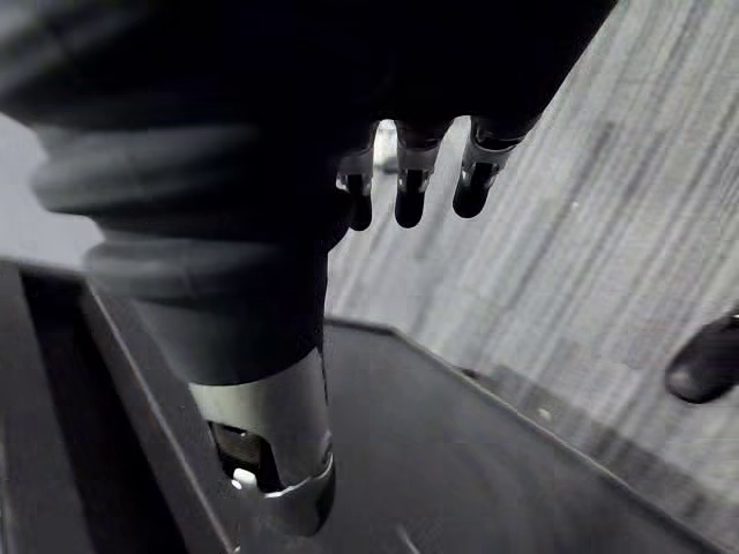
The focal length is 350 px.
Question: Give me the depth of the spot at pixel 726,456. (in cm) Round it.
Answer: 46cm

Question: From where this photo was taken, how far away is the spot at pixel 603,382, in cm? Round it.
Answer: 56cm

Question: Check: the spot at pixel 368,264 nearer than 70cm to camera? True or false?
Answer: False

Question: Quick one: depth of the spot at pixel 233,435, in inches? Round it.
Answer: 3in

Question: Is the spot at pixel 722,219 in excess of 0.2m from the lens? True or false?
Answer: True

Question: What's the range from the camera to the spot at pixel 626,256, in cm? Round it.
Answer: 56cm

